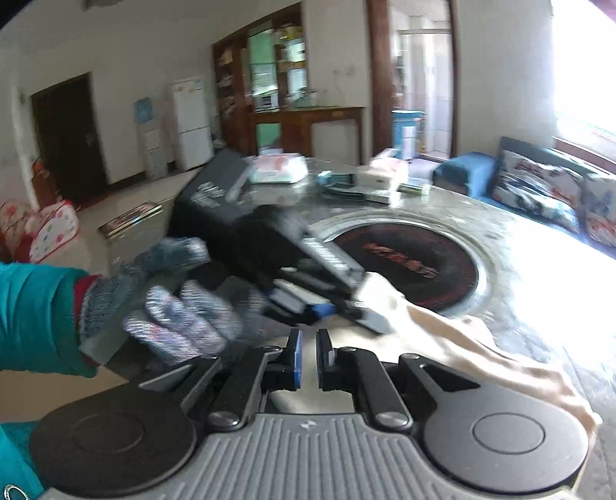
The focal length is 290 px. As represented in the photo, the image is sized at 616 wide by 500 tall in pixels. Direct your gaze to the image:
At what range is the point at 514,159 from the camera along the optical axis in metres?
1.415

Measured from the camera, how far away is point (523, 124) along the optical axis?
140.1 cm

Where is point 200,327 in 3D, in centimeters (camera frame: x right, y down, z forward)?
(-6.5, 3.6, 16.0)

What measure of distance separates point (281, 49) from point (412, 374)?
12.707ft

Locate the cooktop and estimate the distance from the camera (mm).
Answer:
[408, 265], 379 mm

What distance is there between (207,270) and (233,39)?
4791 millimetres

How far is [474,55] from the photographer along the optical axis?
1.392 m

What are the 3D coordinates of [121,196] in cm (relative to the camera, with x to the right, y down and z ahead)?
(-258.8, -97.0, 325.6)

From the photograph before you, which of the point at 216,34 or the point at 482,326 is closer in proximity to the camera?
the point at 482,326

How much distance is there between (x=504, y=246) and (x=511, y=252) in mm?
20

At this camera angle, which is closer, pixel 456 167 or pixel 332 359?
pixel 332 359

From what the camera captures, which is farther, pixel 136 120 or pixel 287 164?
pixel 136 120

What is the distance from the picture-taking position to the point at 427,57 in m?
3.170

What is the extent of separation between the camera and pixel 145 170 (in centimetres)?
375.7

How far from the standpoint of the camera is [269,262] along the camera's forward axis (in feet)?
0.635

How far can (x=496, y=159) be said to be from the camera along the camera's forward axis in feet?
5.039

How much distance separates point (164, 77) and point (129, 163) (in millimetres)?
1453

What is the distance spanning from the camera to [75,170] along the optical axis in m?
2.993
